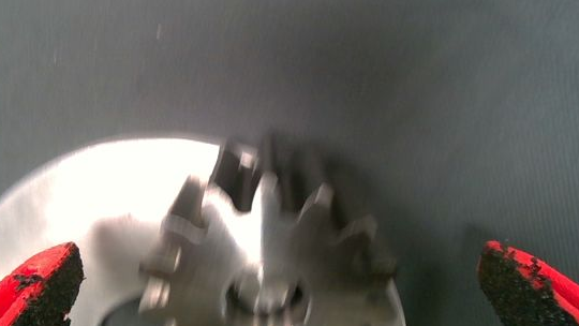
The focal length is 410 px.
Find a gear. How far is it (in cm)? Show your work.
Position in the image: (260, 291)
Edge pixels: (148, 281), (384, 288)
Apparent span = sqrt((384 - 148)**2 + (288 - 281)**2) = 236 px
Actual span ~ 4.7 cm
Depth = focal length * actual span / apparent span = 410 * 4.7 / 236 = 8.2 cm
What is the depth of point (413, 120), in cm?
10.7
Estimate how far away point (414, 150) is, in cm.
10.9
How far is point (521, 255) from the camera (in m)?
0.086
